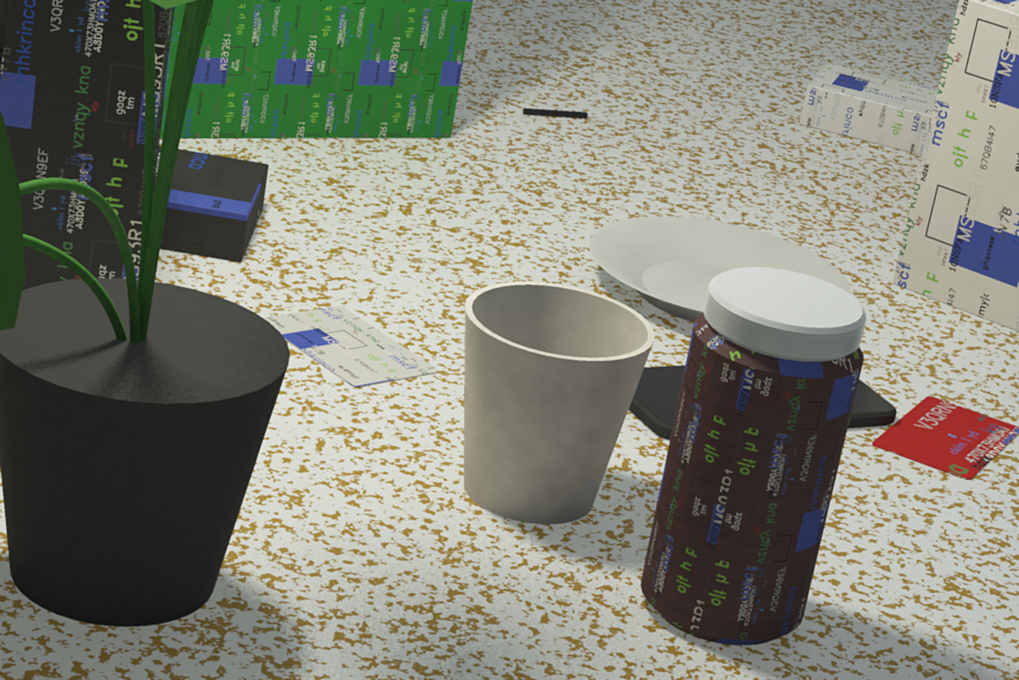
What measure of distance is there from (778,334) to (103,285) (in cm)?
27.7

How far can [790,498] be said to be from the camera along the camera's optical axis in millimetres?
1056

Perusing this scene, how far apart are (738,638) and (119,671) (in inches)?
10.32

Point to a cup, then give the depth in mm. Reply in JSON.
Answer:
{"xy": [546, 400], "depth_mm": 1127}

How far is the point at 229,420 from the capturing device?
0.984m

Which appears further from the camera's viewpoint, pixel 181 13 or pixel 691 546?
pixel 181 13

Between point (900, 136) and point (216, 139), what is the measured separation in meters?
0.493

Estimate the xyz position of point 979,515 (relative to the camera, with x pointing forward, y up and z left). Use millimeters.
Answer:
(1246, -85, -228)

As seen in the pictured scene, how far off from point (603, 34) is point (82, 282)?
0.921 meters

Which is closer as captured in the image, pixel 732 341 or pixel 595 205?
pixel 732 341

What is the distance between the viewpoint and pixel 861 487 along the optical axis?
1254 mm

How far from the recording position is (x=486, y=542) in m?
1.136

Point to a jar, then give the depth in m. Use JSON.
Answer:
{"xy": [753, 455], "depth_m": 1.046}

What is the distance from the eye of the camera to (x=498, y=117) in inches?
66.79

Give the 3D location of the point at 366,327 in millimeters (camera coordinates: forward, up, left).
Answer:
(1334, 6, 74)

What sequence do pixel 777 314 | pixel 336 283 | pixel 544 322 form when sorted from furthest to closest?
pixel 336 283
pixel 544 322
pixel 777 314

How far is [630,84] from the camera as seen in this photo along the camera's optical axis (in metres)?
1.815

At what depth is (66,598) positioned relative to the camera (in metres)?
1.014

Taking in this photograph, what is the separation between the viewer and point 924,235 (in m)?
1.505
